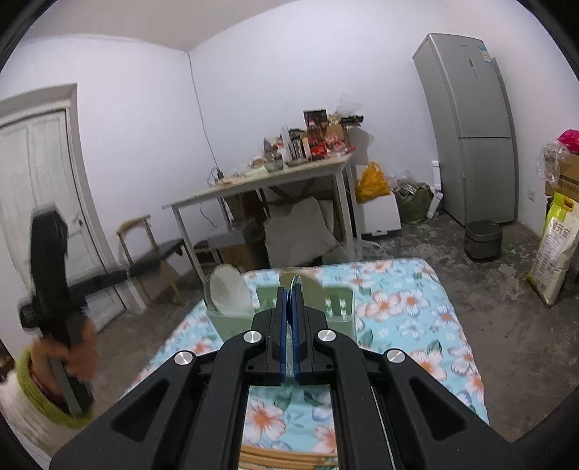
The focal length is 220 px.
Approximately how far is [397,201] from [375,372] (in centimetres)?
196.7

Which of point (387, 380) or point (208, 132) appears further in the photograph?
point (208, 132)

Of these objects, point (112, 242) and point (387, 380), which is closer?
point (387, 380)

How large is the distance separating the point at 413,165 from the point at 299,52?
1.686 meters

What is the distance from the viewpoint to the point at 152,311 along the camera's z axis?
149.4 centimetres

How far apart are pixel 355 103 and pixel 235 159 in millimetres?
1487

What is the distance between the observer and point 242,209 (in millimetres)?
2030

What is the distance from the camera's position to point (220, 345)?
36.6cm

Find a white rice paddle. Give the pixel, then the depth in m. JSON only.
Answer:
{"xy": [227, 293], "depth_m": 0.294}

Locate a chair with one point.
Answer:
(155,251)

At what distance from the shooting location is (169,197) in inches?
76.30

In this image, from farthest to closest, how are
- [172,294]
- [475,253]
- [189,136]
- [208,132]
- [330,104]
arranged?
1. [208,132]
2. [189,136]
3. [330,104]
4. [172,294]
5. [475,253]

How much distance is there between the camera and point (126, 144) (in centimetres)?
147.2

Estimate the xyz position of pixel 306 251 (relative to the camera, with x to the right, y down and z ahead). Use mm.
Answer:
(145, 84, 1637)

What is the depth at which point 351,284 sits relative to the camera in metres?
0.438

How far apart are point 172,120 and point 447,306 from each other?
8.837 ft

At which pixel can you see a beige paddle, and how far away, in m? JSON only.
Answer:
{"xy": [311, 287], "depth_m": 0.234}

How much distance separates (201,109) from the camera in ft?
7.732

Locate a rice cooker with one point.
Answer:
[483,240]

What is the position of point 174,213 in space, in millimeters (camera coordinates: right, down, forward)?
(-777, -184, 1408)

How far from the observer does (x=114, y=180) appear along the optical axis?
4.528 ft
